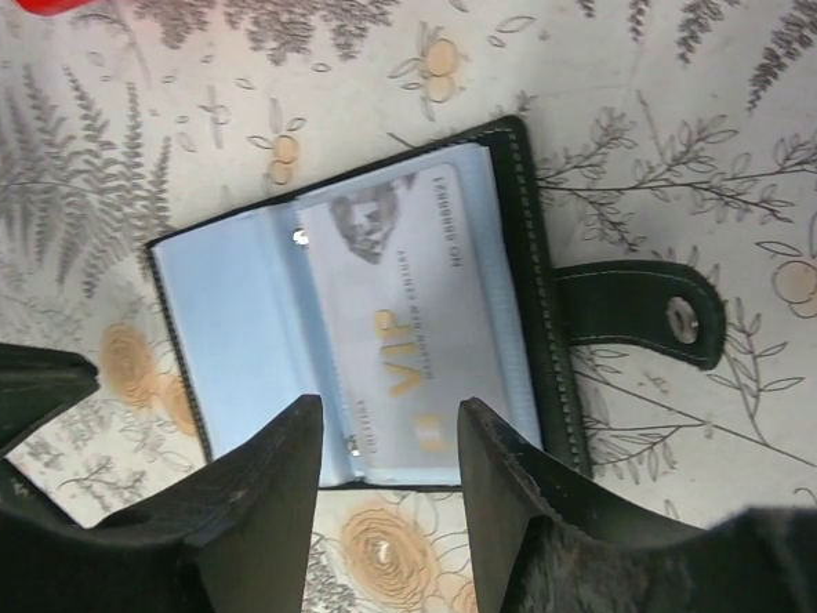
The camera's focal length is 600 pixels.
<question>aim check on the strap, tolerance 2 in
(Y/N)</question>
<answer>N</answer>
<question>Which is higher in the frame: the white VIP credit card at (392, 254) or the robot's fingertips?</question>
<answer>the white VIP credit card at (392, 254)</answer>
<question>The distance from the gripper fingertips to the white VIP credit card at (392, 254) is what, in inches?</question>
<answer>2</answer>
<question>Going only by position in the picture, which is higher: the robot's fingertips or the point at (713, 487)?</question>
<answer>the robot's fingertips</answer>
